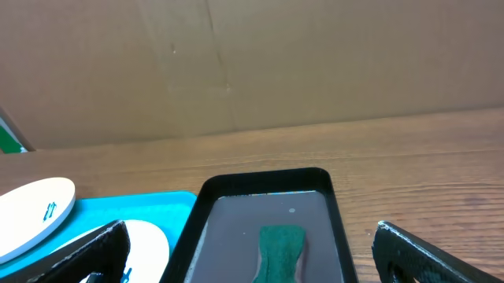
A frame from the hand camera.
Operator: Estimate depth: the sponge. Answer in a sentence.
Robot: The sponge sits 27.5 centimeters from the camera.
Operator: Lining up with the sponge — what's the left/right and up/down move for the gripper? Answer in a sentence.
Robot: To aim the arm at the sponge, jog it 3.3 centimeters to the right and 14.9 centimeters down.
